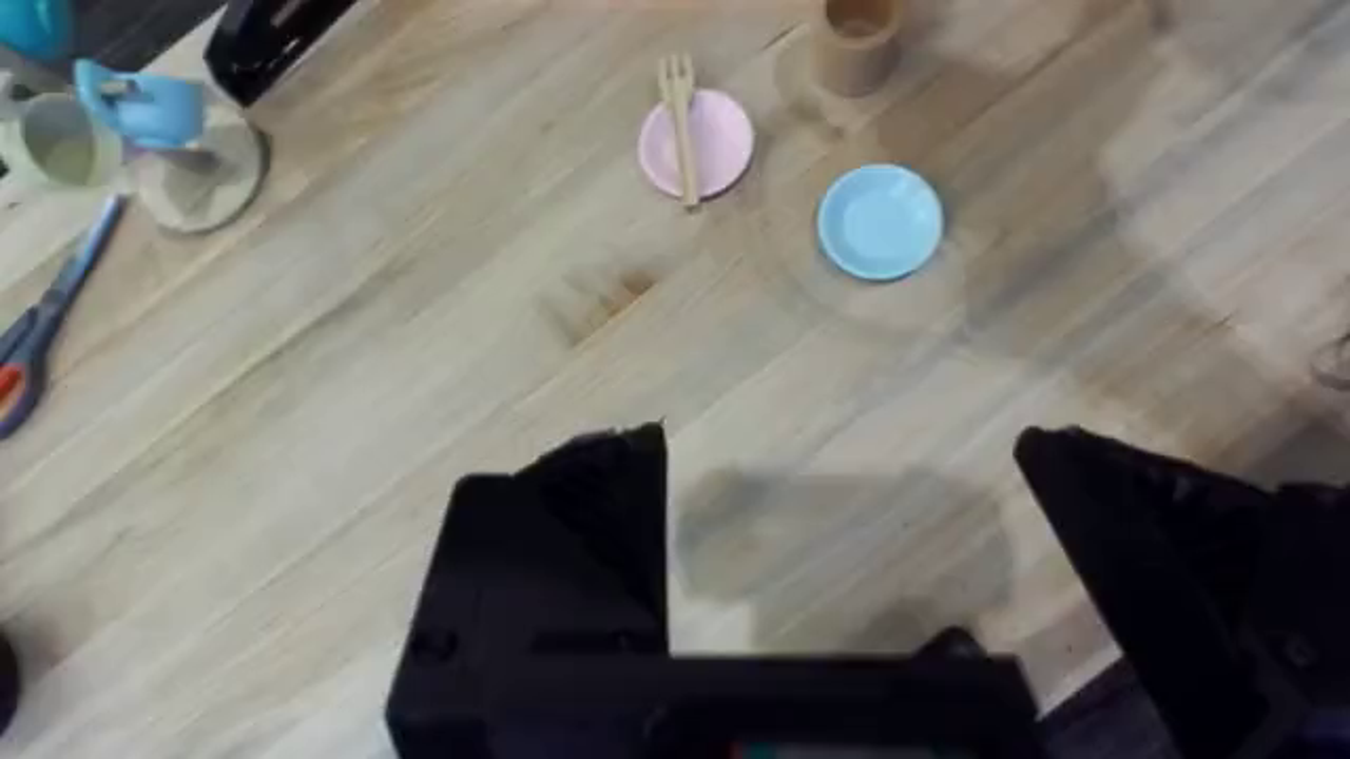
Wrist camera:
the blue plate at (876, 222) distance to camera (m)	0.507
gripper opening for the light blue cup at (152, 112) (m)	0.042
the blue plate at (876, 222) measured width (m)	0.081
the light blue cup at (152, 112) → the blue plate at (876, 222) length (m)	0.461
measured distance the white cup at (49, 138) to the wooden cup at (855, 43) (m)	0.485
